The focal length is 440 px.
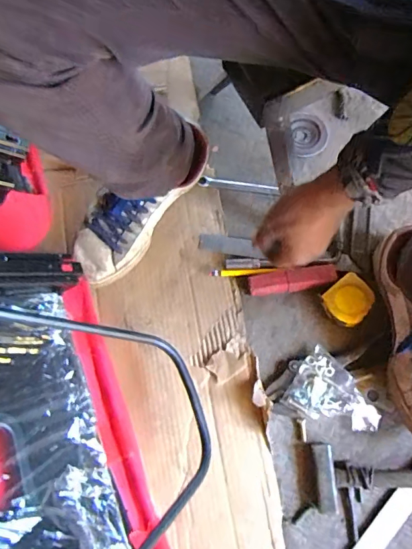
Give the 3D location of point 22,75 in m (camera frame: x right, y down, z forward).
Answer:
(-0.124, -0.135, 0.297)

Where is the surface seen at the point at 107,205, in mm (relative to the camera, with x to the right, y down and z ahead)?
(-136, -96, 610)

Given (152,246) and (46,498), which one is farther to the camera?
(152,246)

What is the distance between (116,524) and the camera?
489 mm

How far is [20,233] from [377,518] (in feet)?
1.95

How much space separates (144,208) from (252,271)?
176 millimetres

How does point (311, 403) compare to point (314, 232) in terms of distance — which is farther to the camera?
point (311, 403)

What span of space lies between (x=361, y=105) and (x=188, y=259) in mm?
386

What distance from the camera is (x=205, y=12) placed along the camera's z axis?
0.32m

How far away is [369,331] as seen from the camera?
0.61 metres

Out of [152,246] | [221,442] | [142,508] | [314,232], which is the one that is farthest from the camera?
[152,246]

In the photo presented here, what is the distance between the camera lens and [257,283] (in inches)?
24.66

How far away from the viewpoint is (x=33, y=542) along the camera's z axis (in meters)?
0.41

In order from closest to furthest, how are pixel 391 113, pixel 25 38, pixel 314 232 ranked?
pixel 25 38, pixel 391 113, pixel 314 232

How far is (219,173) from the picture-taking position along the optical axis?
697 millimetres

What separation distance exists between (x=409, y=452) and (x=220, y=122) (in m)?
0.55

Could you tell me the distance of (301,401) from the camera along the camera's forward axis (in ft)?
1.89

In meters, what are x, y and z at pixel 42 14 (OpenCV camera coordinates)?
(-0.098, -0.156, 0.263)

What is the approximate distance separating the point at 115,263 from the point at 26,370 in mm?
194

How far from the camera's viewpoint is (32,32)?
0.27 metres

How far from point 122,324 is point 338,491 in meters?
0.36

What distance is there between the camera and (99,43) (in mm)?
301

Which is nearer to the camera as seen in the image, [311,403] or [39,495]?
[39,495]
